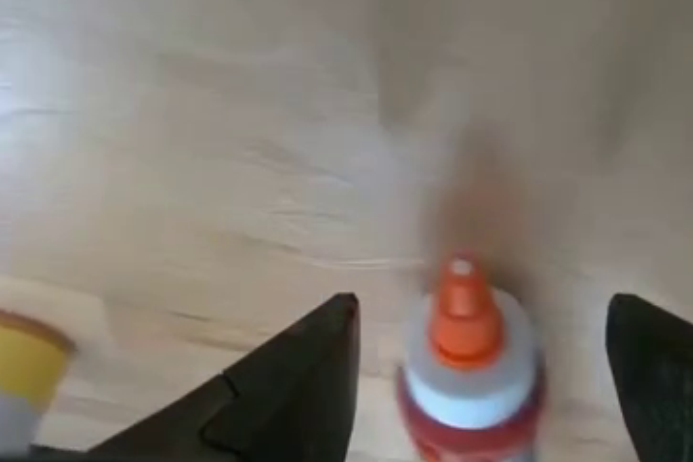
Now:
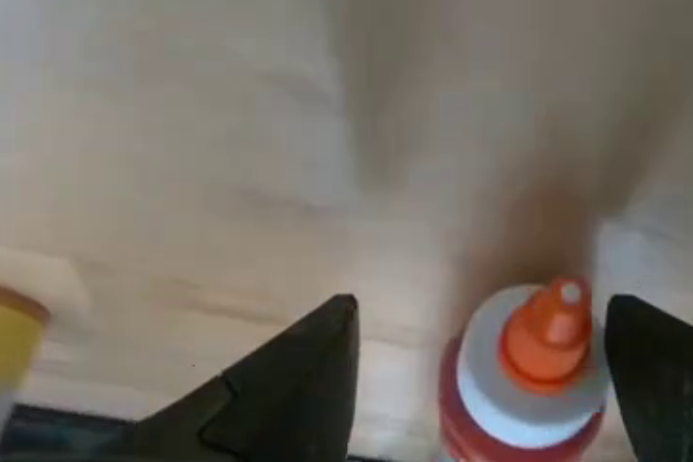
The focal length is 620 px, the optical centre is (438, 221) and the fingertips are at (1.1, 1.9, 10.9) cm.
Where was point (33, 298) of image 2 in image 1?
[63, 333]
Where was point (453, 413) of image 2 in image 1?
[415, 417]
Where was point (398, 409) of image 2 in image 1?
[390, 449]
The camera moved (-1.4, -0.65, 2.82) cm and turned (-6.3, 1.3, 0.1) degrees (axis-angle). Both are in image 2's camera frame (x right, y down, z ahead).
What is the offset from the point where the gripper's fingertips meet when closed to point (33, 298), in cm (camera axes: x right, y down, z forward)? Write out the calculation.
Match in image 1: (63, 333)
Lens distortion: small
Corrected for the turn = (63, 333) rotated by (6.3, -1.3, -0.1) degrees = (49, 265)
Parallax in y = 265 - 298 = -33 px
Pixels from centre = 265 - 221 = 44 px
Depth = (focal length * move down - pixels from centre * move ahead) / parallax = (620 * (-0.65) - 44 * 2.82) / (-33) = (-403 - 124.08) / (-33) = -527.08 / (-33) = 16.0 cm
Right of the camera = (x - centre x) * depth / focal length = (33 - 438) * 16.0 / 620 = -10.5 cm
Down from the camera = (y - centre y) * depth / focal length = (298 - 221) * 16.0 / 620 = 2.0 cm
From the fingertips = (right, down, depth) - fingertips = (-10.5, 2.0, 16.0) - (1.1, 1.9, 10.9) = (-11.6, 0.1, 5.1) cm
Between the fingers? no
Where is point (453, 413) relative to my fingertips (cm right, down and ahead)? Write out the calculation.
Match in image 1: (415, 417)
Lens distortion: small
Corrected for the turn = (415, 417) rotated by (6.3, -1.3, -0.1) degrees = (402, 344)
Parallax in y = 344 - 413 = -69 px
Pixels from centre = 344 - 221 = 123 px
Depth = (focal length * move down - pixels from centre * move ahead) / parallax = (620 * (-0.65) - 123 * 2.82) / (-69) = (-403 - 346.86) / (-69) = -749.86 / (-69) = 10.9 cm
Right of the camera = (x - centre x) * depth / focal length = (453 - 438) * 10.9 / 620 = 0.3 cm
Down from the camera = (y - centre y) * depth / focal length = (413 - 221) * 10.9 / 620 = 3.4 cm
From the fingertips = (right, down, depth) - fingertips = (0.3, 3.4, 10.9) - (1.1, 1.9, 10.9) = (-0.8, 1.5, 0.0) cm
Between the fingers? maybe
